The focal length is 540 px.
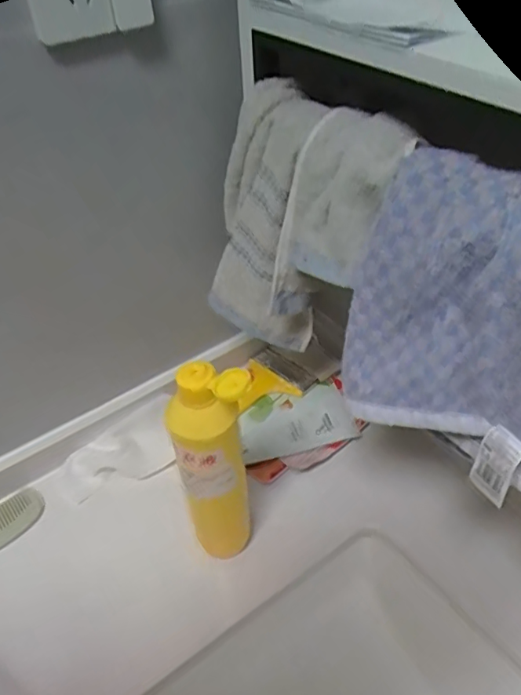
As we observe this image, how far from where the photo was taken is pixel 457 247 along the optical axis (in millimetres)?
320

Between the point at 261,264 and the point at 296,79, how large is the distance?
0.501 feet

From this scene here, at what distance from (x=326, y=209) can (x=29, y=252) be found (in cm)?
23.7

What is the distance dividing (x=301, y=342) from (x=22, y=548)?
344mm

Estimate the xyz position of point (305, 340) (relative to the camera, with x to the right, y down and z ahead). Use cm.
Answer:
(4.4, -0.7, 52.7)

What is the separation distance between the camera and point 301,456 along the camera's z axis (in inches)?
23.28

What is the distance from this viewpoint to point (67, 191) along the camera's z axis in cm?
38.4

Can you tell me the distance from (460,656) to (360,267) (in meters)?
0.392

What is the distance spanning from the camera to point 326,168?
0.384 meters

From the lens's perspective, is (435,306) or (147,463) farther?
(147,463)

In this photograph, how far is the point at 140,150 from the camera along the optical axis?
433 mm

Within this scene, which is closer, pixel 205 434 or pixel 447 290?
pixel 447 290

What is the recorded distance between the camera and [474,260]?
0.322 metres

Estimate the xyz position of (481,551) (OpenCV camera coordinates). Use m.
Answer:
(0.214, 0.198, 0.527)

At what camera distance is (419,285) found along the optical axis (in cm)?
34.4

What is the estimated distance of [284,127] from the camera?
0.426 metres

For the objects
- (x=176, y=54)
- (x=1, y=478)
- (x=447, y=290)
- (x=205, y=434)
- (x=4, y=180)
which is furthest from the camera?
(x=1, y=478)

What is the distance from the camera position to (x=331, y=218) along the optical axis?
0.384m

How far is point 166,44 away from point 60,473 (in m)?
0.435

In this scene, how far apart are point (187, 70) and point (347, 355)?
0.875ft

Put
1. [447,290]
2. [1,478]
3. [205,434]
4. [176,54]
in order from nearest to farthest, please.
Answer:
[447,290]
[205,434]
[176,54]
[1,478]

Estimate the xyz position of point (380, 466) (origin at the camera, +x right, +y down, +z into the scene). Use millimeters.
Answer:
(128, 127, 583)

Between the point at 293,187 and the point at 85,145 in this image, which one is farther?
the point at 293,187
